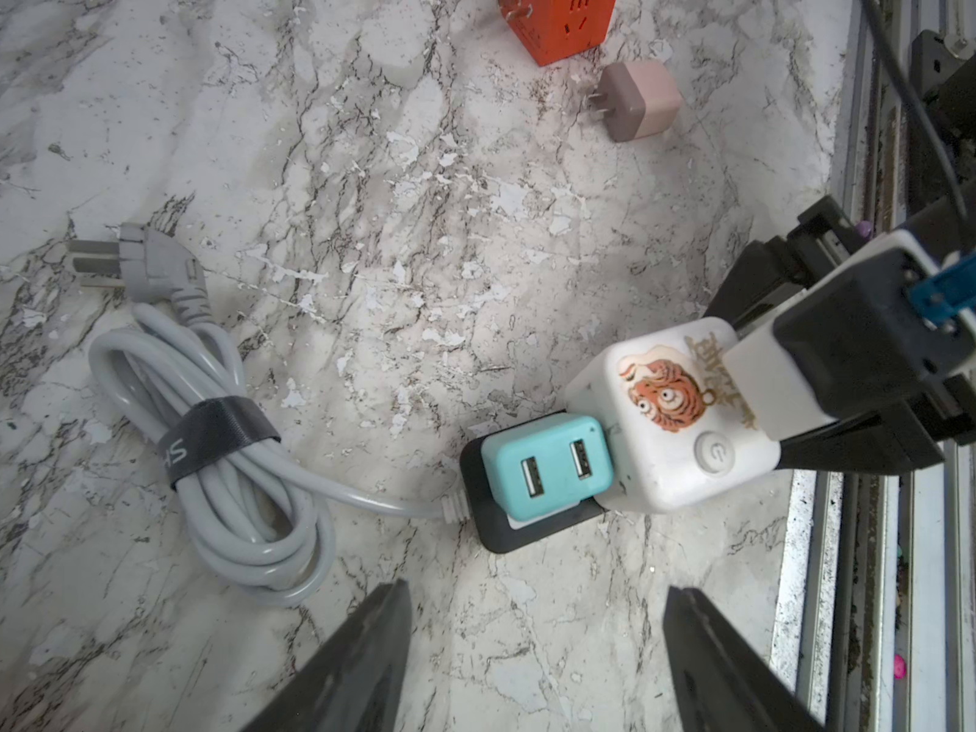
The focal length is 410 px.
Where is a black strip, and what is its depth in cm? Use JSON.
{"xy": [227, 423], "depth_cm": 16.6}
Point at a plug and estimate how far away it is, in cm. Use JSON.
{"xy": [146, 263], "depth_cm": 19.1}
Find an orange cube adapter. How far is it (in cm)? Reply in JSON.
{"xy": [560, 28], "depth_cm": 28.1}
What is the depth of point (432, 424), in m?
0.216
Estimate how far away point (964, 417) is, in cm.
14.8
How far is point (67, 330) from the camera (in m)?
0.203
